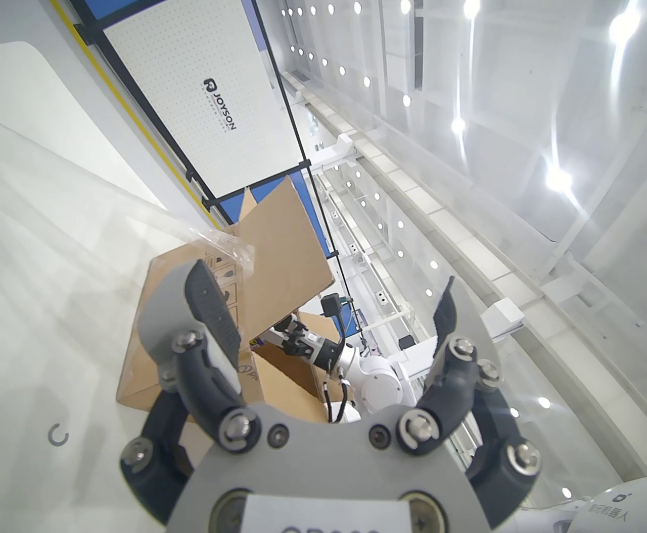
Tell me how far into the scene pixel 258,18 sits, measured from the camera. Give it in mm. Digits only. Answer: 1635
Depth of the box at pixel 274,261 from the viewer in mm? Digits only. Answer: 291
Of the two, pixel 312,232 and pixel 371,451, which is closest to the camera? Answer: pixel 371,451
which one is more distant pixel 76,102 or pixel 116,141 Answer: pixel 116,141
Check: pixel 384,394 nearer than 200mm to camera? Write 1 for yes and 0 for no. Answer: 0
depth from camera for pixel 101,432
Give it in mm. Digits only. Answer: 221
